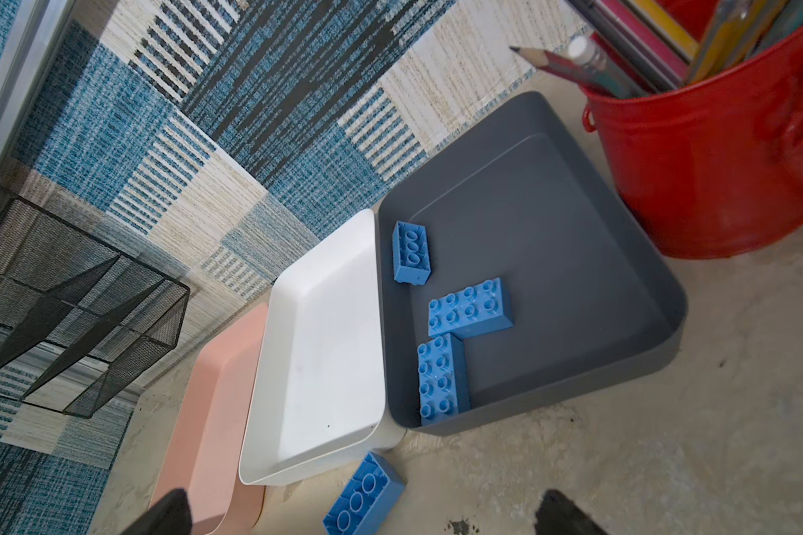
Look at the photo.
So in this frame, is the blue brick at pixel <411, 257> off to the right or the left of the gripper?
Right
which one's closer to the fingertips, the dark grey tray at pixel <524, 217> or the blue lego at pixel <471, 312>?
The blue lego
